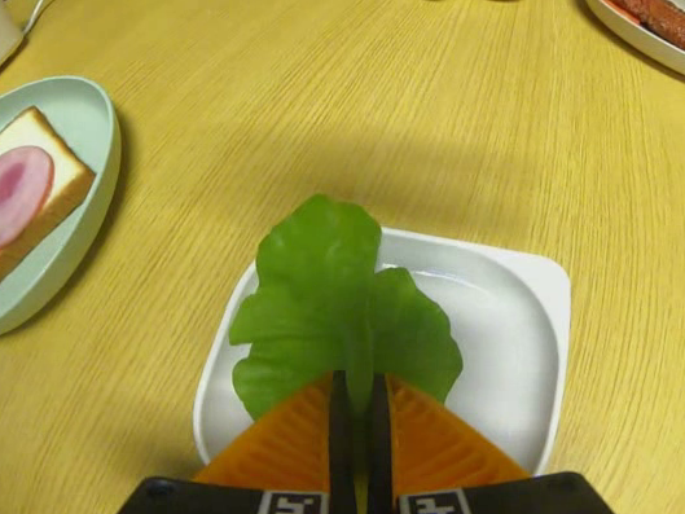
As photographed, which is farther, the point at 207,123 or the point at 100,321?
the point at 207,123

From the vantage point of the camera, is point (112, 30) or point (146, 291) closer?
point (146, 291)

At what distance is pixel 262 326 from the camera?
16.9 cm

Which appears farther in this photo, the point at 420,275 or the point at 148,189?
the point at 148,189

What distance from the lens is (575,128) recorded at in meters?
0.228

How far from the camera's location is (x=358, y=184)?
8.65 inches

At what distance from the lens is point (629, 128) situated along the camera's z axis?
0.227m

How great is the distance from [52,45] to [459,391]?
0.515 m

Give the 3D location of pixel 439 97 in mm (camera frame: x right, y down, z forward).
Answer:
(61, -114, 245)

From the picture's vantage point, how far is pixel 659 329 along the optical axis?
0.170m

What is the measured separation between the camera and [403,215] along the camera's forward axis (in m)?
0.210

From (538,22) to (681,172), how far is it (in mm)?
195

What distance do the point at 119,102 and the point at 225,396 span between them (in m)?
0.246

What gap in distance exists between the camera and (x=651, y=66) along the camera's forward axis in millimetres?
256

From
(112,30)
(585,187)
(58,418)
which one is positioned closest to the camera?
(58,418)

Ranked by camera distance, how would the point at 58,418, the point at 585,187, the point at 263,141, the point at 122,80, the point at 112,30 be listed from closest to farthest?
1. the point at 58,418
2. the point at 585,187
3. the point at 263,141
4. the point at 122,80
5. the point at 112,30

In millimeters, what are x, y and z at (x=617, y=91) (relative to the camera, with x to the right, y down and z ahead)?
(203, -135, 243)

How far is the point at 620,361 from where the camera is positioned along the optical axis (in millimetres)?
166

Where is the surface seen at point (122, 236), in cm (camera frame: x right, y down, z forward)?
(-12.3, -1.0, 21.5)

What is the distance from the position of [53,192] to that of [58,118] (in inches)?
3.41

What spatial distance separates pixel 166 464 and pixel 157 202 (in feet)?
0.519

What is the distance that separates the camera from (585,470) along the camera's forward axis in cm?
14.5

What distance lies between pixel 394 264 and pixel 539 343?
0.257 feet
